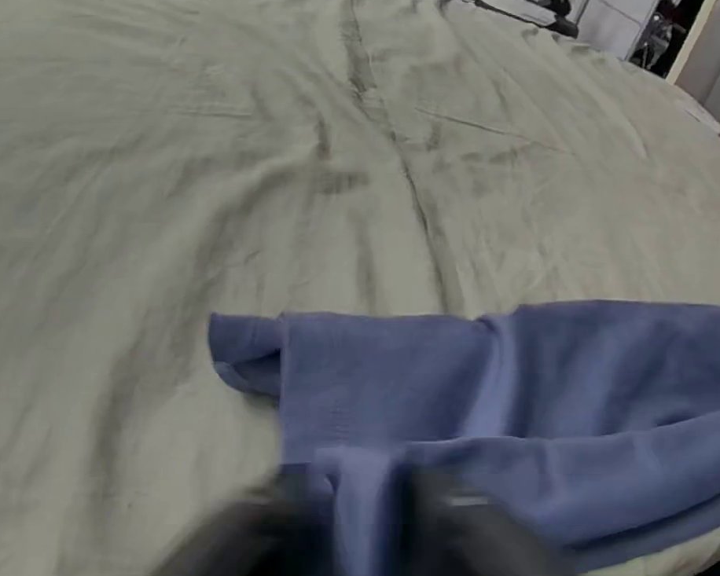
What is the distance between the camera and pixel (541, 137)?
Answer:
Estimated at 41.4 cm.
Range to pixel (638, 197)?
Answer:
About 39.0 cm.
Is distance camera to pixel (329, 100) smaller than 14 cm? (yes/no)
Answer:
no
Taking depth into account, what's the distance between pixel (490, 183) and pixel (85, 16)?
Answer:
It comes to 48.3 cm.
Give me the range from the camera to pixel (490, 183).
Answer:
It's 31.8 cm away.
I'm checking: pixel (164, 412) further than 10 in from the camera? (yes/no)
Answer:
no
